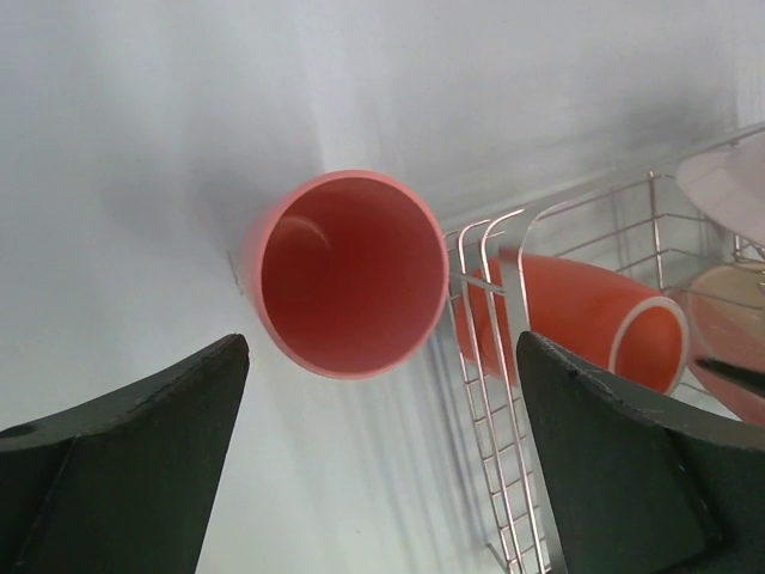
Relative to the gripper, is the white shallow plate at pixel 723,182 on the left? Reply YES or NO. NO
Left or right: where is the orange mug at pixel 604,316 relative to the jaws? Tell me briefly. Right, no doubt.
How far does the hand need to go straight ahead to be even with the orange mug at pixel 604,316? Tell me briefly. Approximately 4.6 cm.
